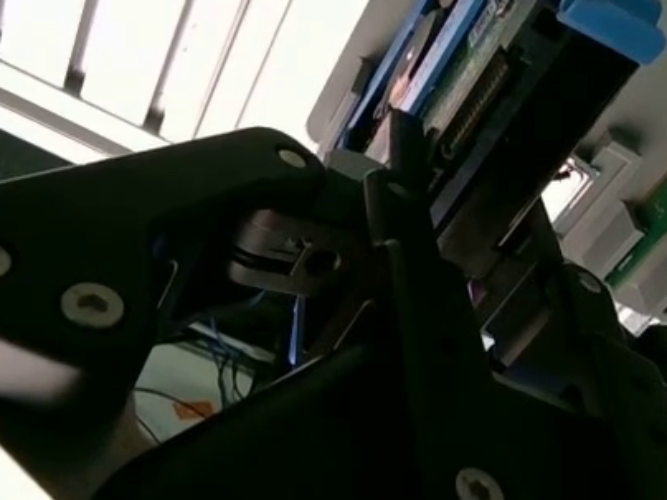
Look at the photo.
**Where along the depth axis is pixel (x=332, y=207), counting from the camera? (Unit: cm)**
11.4 cm

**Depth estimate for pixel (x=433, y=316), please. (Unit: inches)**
3.4 in

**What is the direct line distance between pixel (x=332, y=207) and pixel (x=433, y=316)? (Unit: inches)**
1.3 in

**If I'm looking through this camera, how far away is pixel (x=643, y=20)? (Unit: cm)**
10.9 cm

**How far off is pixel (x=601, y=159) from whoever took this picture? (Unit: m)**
0.275 m

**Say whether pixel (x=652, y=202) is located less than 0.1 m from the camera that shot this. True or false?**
false

